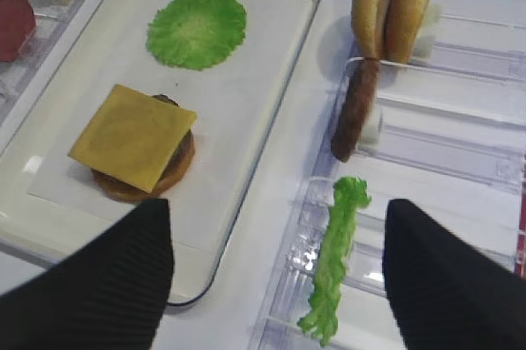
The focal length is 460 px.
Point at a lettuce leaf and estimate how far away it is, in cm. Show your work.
Pixel: (320, 321)
Edge pixels: (314, 337), (356, 178)
Size in the image = √((356 - 314)² + (337 - 178)²) = 164 px
Actual size ≈ 10.8 cm
Depth = focal length × actual size / size in the image = 460 × 10.8 / 164 = 30.3 cm
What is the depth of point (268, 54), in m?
0.501
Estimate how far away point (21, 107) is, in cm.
51.6
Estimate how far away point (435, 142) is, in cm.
42.2
